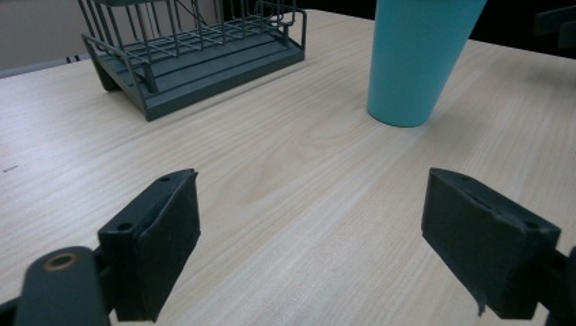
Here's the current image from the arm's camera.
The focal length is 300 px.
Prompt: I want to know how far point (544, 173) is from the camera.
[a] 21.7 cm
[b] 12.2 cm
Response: [a]

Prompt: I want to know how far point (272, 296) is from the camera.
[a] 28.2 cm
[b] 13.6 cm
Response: [b]

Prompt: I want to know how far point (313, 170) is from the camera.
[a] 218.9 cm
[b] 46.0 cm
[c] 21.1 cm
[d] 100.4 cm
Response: [c]

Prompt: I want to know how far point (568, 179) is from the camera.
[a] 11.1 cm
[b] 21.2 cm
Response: [b]

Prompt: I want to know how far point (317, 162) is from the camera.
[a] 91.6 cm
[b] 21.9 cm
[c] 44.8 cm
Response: [b]

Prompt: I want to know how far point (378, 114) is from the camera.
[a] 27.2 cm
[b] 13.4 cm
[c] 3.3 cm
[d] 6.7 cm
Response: [a]

